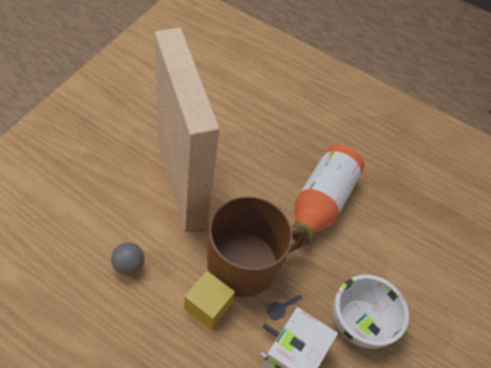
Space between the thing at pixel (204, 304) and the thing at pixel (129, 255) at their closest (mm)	71 millimeters
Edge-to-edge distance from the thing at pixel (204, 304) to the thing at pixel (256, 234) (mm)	5 millimeters
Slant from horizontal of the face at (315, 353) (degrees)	0 deg
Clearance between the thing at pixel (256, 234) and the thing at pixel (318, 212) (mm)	5 millimeters
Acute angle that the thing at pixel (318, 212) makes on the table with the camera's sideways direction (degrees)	61 deg
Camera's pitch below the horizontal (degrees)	56 deg
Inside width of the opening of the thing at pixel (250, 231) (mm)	94 millimeters
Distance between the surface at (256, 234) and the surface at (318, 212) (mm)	88 millimeters
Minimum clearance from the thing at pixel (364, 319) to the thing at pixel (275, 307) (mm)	41 millimeters
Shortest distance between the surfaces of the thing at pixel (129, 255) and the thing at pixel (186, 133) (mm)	67 millimeters
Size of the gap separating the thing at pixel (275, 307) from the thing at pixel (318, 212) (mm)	67 millimeters
